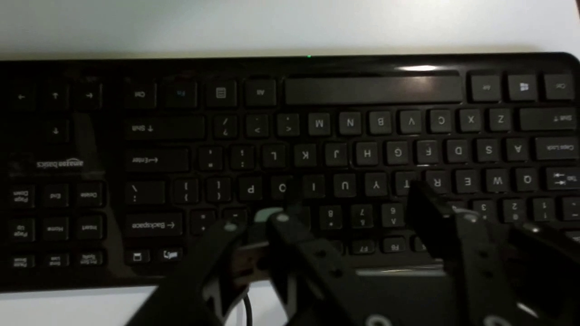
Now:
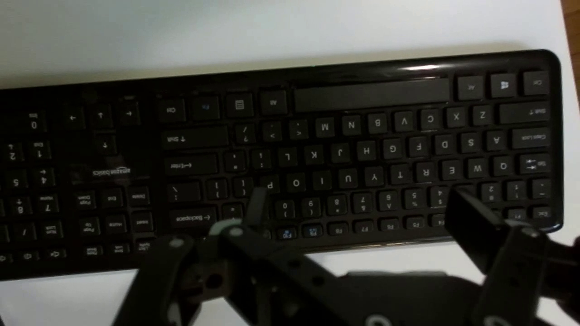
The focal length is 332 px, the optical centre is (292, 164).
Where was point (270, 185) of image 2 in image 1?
[251, 189]
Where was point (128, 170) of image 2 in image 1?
[81, 163]
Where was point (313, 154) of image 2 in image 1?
[304, 154]
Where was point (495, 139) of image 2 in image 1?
[517, 148]
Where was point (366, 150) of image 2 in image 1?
[367, 153]
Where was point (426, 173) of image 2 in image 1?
[437, 183]
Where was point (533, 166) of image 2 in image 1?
[562, 181]
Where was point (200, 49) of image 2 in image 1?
[182, 33]
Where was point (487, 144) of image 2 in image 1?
[507, 152]
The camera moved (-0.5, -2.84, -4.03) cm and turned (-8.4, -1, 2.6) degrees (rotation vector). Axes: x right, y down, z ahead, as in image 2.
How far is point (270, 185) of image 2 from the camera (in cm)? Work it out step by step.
Match in image 1: (251, 189)
Lens distortion: small
Without the rotation = (251, 189) rotated by (8.4, 1, -2.6) degrees = (257, 142)
Parallax in y = 142 - 185 = -43 px
Pixels from centre = 142 - 164 = -22 px
Depth = (focal length × move down - pixels from centre × move ahead) / parallax = (332 × (-2.84) - (-22) × (-4.03)) / (-43) = (-942.88 - 88.66) / (-43) = -1031.54 / (-43) = 24.0 cm
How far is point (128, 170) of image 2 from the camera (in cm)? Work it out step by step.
Match in image 1: (81, 163)
Lens distortion: small
Without the rotation = (81, 163) rotated by (8.4, 1, -2.6) degrees = (86, 124)
Parallax in y = 124 - 170 = -46 px
Pixels from centre = 124 - 164 = -40 px
Depth = (focal length × move down - pixels from centre × move ahead) / parallax = (332 × (-2.84) - (-40) × (-4.03)) / (-46) = (-942.88 - 161.2) / (-46) = -1104.08 / (-46) = 24.0 cm
